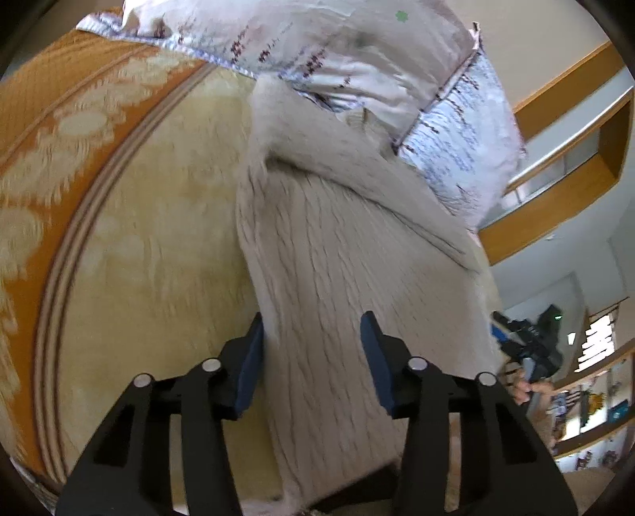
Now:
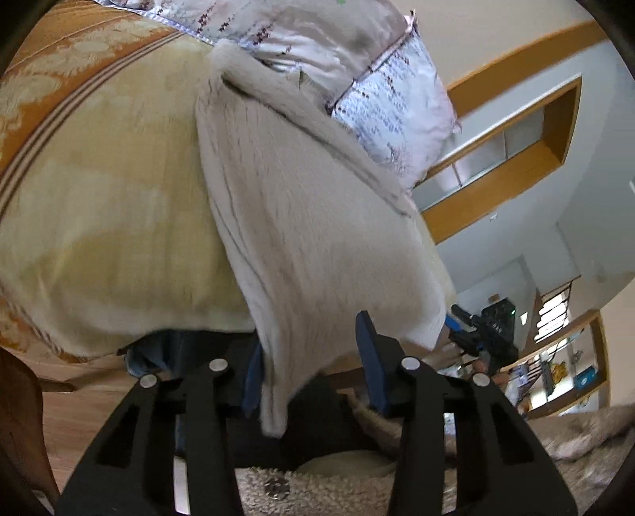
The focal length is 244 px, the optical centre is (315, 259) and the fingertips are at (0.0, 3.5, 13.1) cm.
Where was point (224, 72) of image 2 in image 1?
[270, 151]
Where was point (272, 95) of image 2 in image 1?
[337, 167]
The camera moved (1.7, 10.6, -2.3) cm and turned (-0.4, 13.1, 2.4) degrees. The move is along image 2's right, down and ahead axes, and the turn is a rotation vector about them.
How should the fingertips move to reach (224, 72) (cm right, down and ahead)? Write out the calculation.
Same point in image 1: (270, 151)
Lens distortion: too large to triangulate
Depth by eye ≈ 17.7 cm
Right of the camera ≈ -9.0 cm
Down from the camera ≈ -18.5 cm
Offset = (right, down, depth) − fingertips = (-9.0, -18.5, 17.7) − (0.0, 3.5, 13.1) = (-9.0, -22.0, 4.6) cm
Between the fingers? no
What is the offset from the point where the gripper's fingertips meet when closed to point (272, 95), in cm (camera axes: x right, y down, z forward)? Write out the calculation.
Same point in image 1: (337, 167)
Lens distortion: too large to triangulate
Depth by eye ≈ 23.7 cm
Right of the camera ≈ -5.1 cm
Down from the camera ≈ -19.2 cm
Offset = (right, down, depth) − fingertips = (-5.1, -19.2, 23.7) − (0.0, 3.5, 13.1) = (-5.1, -22.7, 10.6) cm
Between the fingers? no
